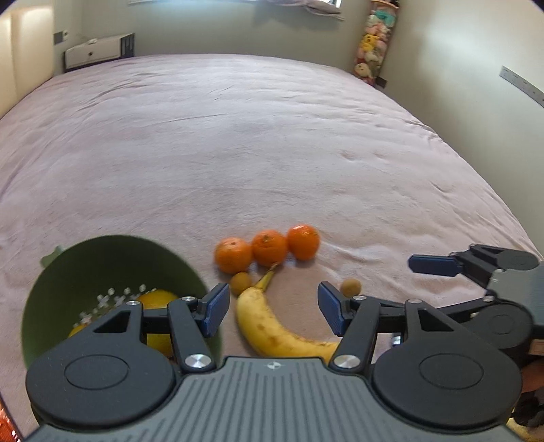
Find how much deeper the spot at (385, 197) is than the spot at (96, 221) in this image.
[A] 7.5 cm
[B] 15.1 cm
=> B
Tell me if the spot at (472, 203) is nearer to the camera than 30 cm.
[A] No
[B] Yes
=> A
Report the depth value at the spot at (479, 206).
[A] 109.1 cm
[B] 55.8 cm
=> B
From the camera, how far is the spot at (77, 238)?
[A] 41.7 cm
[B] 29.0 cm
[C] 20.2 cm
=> B
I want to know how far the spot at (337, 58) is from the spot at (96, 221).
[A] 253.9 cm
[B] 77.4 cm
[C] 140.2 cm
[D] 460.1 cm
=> A
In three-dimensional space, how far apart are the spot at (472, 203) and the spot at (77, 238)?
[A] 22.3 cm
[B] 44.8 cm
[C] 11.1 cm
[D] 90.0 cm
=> D
